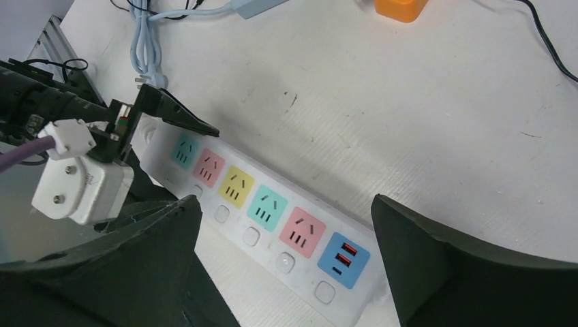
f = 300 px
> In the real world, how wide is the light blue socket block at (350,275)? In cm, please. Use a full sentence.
The light blue socket block at (350,275) has a width of 3.3 cm.
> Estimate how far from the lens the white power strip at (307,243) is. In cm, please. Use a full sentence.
The white power strip at (307,243) lies at roughly 25.2 cm from the camera.
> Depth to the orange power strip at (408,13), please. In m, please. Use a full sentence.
The z-distance from the camera to the orange power strip at (408,13) is 0.285 m.
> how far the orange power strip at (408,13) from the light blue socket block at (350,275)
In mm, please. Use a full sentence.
The distance separating the orange power strip at (408,13) and the light blue socket block at (350,275) is roughly 251 mm.
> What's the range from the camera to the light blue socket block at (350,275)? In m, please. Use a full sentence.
The light blue socket block at (350,275) sits 0.232 m from the camera.
